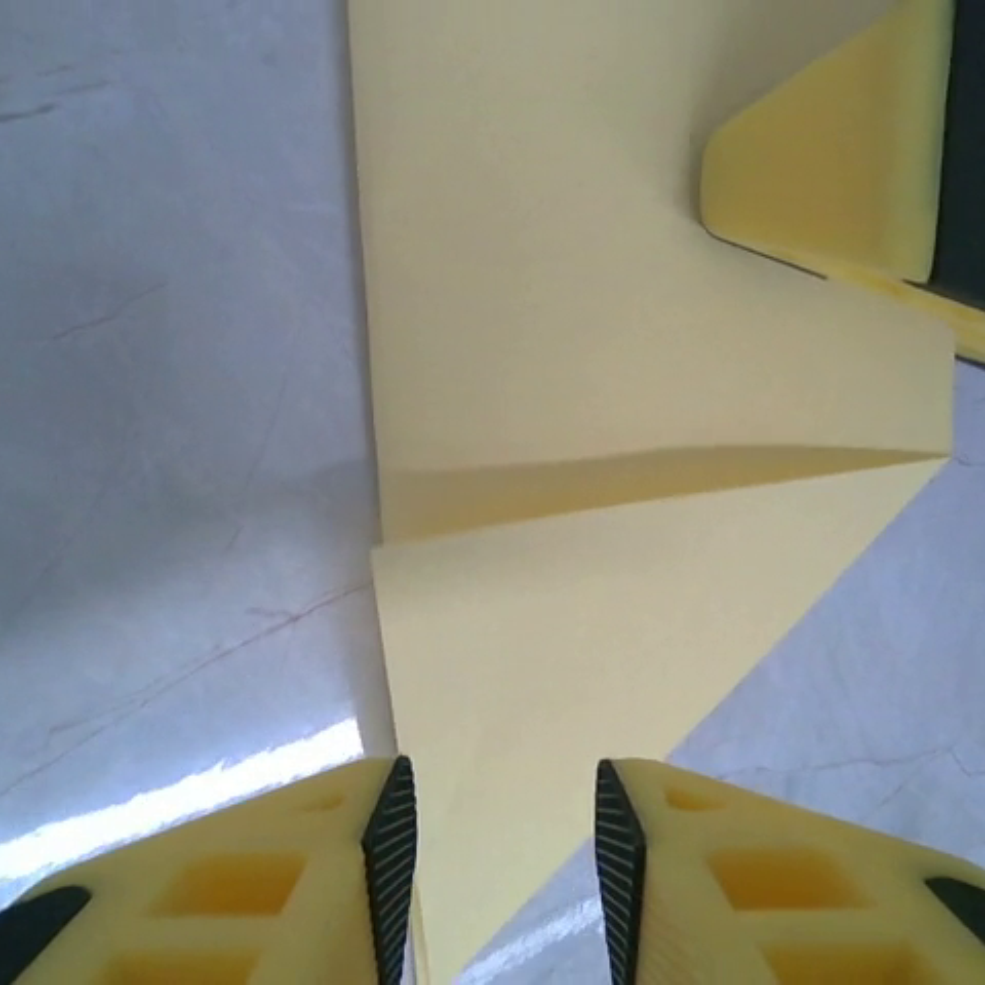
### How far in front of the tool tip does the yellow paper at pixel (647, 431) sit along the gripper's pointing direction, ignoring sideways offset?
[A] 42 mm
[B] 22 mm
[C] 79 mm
[C]

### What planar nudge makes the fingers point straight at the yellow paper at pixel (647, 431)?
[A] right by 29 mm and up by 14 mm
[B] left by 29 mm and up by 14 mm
[A]

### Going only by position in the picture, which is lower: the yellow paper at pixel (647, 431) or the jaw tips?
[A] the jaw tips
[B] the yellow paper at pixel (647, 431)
[A]

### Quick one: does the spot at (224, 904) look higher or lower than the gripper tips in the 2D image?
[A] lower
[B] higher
[A]

